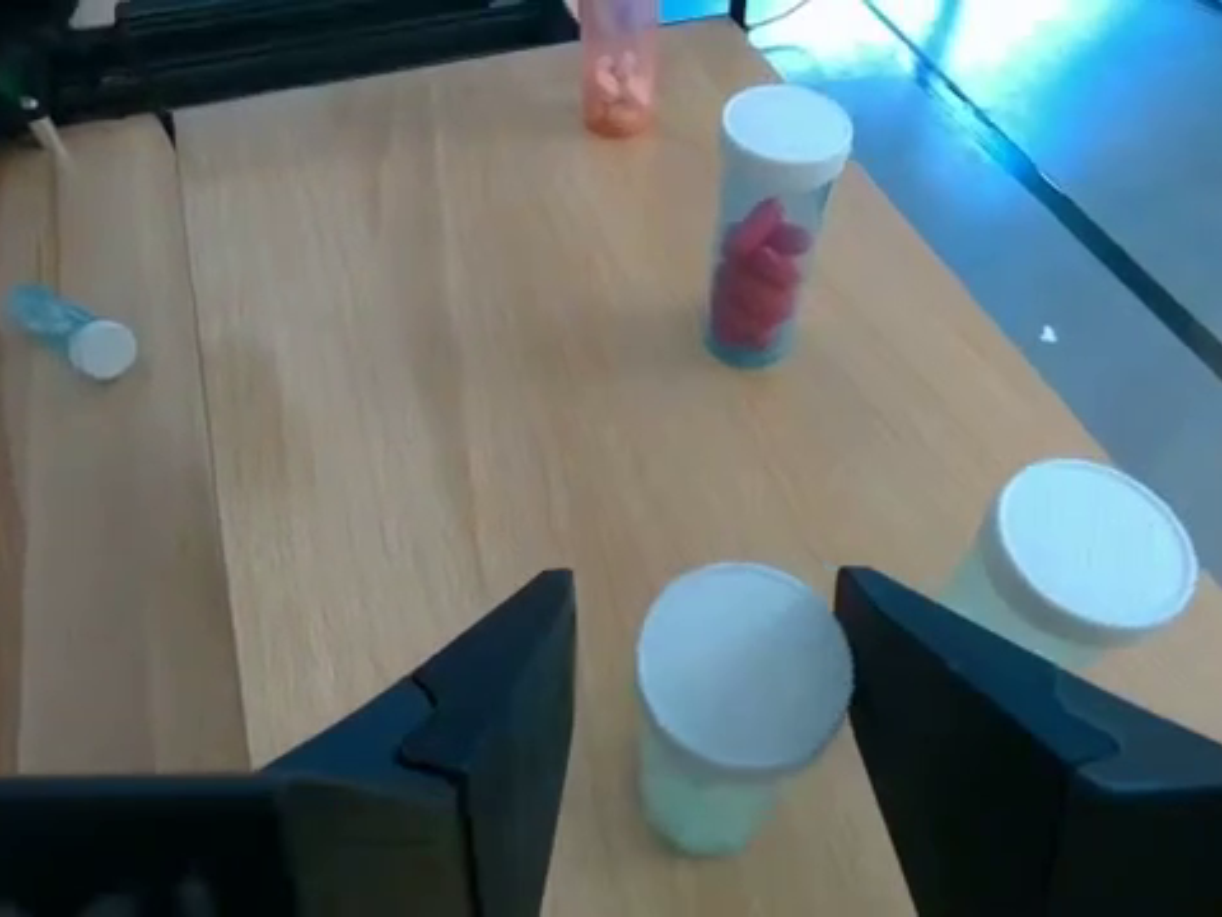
[request] Tell me how far into the scene the bottle at (x=609, y=105) sits, measured from the camera.
[reply] 10.1 in or so.
[request] Tell me how far into the scene the white cap at (x=785, y=126) sits, measured from the camera.
[reply] 6.5 in or so.
[request] How wide is the white cap at (x=785, y=126) from the gripper's point of view?
[reply] Probably around 1.0 in.
